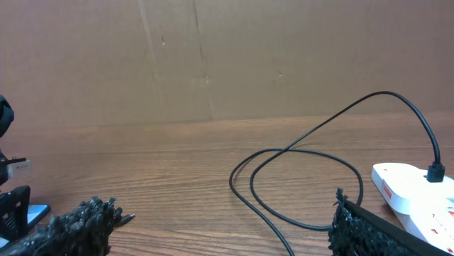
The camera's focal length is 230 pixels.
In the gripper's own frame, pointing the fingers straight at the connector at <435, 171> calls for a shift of 238 mm right and 82 mm down.
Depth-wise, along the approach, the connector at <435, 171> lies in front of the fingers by 144 mm.
